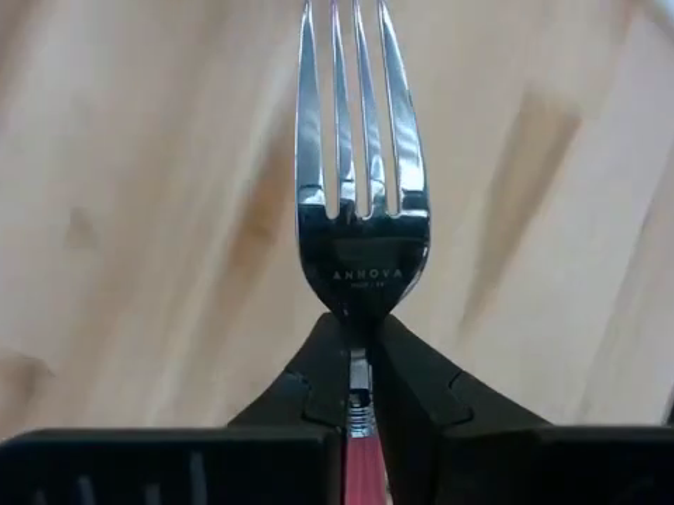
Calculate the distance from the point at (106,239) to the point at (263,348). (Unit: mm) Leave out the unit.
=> 69
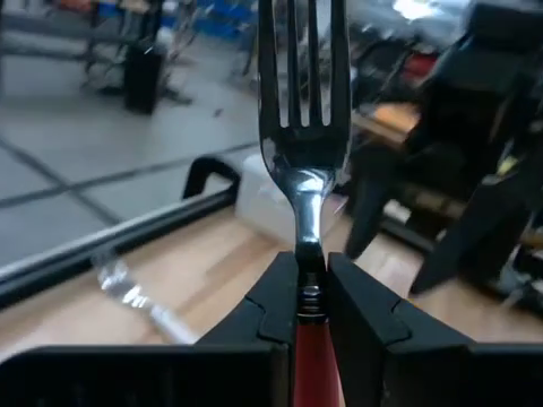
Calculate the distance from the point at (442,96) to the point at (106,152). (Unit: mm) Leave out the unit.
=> 2641
